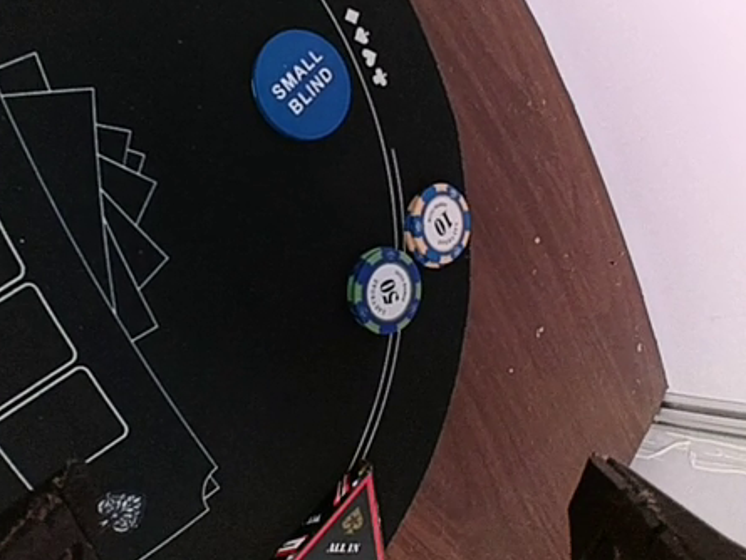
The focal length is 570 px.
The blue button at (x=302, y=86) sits 18 cm from the gripper's fingertips.
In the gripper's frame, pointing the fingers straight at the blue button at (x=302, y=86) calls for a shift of 1 cm to the left and 4 cm up.
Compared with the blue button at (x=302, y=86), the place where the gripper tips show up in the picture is lower.
